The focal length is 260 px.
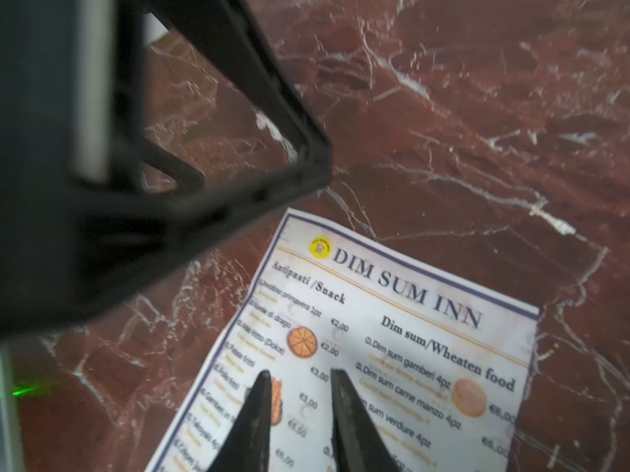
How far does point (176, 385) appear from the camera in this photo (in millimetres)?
148

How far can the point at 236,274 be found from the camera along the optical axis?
169mm

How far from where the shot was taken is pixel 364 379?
0.438 feet

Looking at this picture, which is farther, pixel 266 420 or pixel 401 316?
pixel 401 316

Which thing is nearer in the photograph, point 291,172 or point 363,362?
point 291,172

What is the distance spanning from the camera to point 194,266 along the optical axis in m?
0.18

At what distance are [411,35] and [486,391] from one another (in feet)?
0.80

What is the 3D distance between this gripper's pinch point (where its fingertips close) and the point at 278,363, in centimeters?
5.1

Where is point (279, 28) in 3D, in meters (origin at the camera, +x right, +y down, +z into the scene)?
(-0.037, -0.200, 0.270)

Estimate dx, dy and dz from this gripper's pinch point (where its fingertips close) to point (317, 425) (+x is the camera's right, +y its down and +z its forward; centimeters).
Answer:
(0.6, 3.6, 3.3)

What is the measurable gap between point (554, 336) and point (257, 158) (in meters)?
0.20

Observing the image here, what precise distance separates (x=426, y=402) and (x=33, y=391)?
0.24 metres

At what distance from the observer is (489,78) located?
0.633 feet

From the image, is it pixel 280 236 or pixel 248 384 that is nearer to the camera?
pixel 248 384

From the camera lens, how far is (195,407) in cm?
14.1

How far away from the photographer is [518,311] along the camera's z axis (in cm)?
13.4

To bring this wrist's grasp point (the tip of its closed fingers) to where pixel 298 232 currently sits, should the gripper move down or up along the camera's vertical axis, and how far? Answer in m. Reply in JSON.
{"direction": "up", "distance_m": 0.051}

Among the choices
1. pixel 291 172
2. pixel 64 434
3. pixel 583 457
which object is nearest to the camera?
pixel 291 172

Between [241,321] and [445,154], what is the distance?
0.526 ft

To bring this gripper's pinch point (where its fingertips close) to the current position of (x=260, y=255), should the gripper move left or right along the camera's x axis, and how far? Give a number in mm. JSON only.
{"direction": "left", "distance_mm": 31}

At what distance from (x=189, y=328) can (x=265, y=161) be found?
12.1 centimetres

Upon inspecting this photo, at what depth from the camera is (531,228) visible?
14.9cm

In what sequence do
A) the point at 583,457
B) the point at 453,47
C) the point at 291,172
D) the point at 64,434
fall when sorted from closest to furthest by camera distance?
the point at 291,172, the point at 583,457, the point at 64,434, the point at 453,47

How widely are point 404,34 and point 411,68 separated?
0.136 feet

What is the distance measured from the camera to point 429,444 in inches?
4.72

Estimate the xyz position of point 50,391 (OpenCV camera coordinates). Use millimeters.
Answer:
(-168, 93, 160)

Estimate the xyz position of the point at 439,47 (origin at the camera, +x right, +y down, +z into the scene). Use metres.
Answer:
(0.098, -0.140, 0.215)
